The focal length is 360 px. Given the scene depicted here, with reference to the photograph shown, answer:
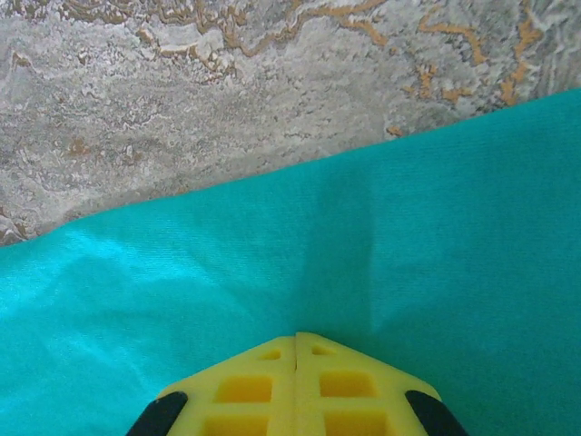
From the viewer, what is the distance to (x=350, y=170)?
8.2cm

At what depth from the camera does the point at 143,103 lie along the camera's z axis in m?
0.11

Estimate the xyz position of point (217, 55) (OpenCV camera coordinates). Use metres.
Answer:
(-0.020, -0.043, 0.094)

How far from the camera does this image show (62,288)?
12.3cm

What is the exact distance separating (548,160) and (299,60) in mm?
58

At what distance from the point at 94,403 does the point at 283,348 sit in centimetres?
8.9

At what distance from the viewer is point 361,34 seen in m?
0.08

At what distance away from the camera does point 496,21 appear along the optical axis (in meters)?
0.07

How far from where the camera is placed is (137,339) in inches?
4.49

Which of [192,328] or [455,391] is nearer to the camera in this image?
[455,391]

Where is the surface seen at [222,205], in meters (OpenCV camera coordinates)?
(-0.019, -0.003, 0.097)

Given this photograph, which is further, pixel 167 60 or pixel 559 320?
pixel 167 60

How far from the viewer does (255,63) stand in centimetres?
9.0

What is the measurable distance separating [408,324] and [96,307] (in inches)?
3.95

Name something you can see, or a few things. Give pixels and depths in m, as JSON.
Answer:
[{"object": "teal t-shirt", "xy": [455, 235], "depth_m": 0.077}]

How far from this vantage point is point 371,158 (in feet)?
0.26

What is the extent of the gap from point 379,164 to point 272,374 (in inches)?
1.97

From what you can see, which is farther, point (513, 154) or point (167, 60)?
point (167, 60)
